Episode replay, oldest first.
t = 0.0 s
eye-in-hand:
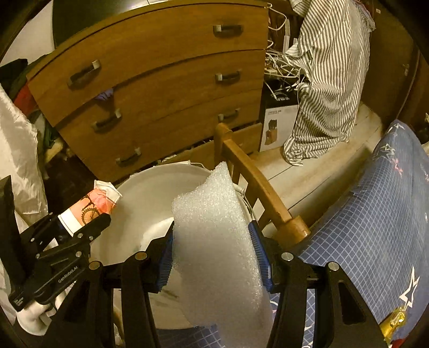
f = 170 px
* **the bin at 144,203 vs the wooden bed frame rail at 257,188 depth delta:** 4.2 cm
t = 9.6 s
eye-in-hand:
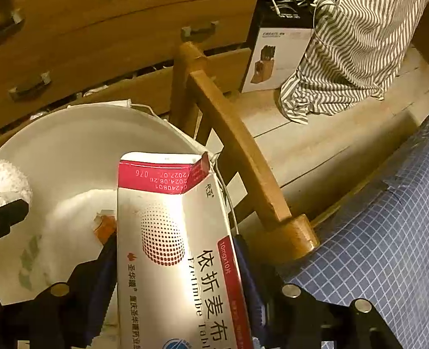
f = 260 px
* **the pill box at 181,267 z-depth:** 9.9 cm
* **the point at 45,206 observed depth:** 26.7 cm
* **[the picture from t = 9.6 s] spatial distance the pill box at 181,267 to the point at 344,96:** 105.6 cm
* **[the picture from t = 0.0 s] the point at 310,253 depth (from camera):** 19.2 cm
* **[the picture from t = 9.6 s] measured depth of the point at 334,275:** 21.4 cm
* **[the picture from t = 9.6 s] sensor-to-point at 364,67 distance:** 86.3 cm
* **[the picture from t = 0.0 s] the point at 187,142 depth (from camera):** 62.6 cm
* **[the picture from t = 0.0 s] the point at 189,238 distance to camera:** 10.0 cm
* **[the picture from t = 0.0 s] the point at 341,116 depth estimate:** 78.0 cm
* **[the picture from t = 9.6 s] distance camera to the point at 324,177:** 81.9 cm
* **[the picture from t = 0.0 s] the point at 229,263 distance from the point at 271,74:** 68.9 cm
